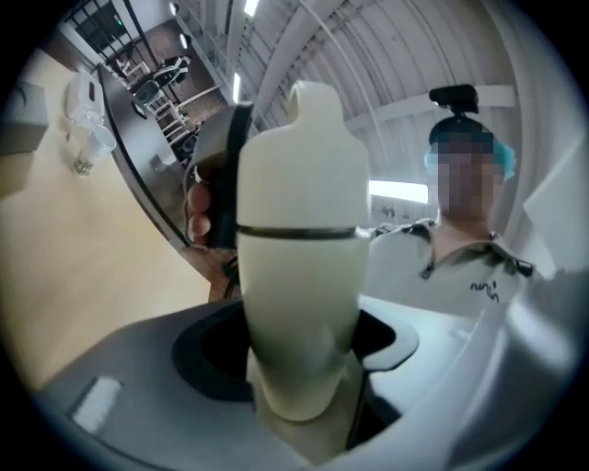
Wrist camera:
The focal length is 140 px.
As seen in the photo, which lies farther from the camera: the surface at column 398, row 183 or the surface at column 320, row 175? The surface at column 398, row 183
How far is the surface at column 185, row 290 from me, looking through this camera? 32 cm
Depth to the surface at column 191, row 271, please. 40 cm
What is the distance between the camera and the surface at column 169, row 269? 31 cm
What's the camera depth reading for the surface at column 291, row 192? 5 cm
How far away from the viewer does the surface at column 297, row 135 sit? 5 cm
